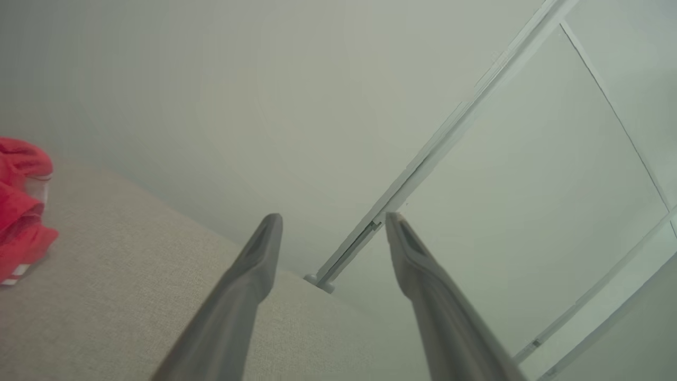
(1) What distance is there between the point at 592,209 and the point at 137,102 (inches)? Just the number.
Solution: 56.0
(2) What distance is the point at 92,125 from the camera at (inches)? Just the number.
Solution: 21.8
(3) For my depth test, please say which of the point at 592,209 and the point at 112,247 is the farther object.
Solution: point at 592,209
